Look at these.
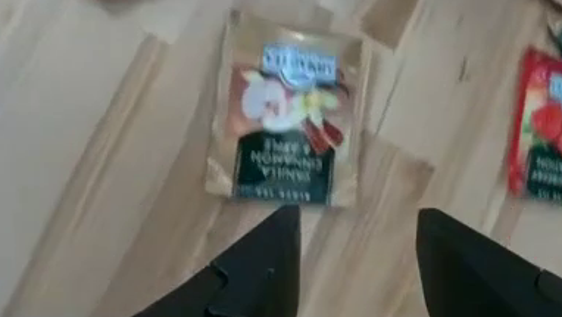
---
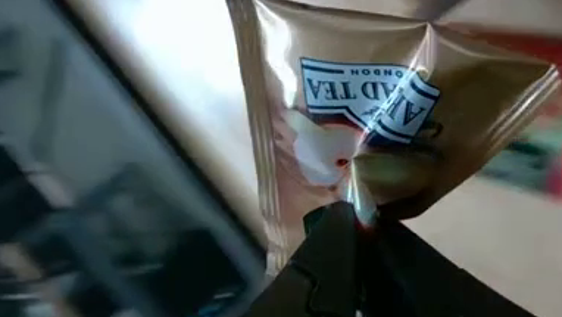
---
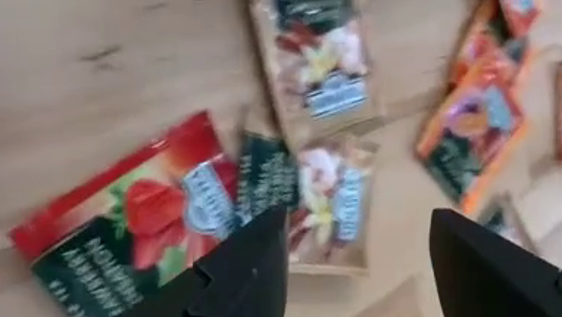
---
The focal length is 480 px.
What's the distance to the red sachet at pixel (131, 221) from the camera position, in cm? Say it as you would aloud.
seventeen centimetres
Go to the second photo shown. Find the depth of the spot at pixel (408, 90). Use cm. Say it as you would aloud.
nine centimetres
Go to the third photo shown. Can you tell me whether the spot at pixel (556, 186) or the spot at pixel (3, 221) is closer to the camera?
the spot at pixel (3, 221)
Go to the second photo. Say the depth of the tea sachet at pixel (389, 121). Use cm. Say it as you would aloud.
nine centimetres
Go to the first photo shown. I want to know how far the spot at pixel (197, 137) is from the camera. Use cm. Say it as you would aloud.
twenty centimetres
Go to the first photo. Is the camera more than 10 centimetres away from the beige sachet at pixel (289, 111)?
yes
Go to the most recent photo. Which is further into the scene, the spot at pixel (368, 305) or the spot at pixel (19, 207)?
the spot at pixel (368, 305)
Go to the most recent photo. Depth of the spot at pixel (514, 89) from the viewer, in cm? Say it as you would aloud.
thirty centimetres
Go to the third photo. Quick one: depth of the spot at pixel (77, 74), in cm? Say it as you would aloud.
sixteen centimetres
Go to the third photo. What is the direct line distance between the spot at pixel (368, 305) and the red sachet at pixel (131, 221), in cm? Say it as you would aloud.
thirteen centimetres
